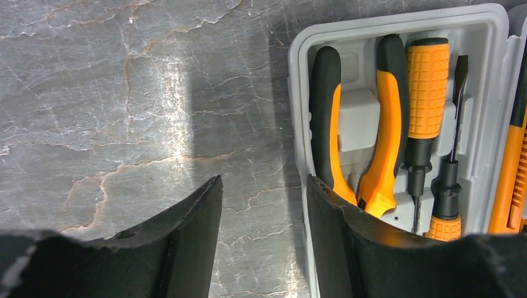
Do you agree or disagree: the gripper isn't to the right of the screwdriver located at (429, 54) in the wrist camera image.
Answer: agree
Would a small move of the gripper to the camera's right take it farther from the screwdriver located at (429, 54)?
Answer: no
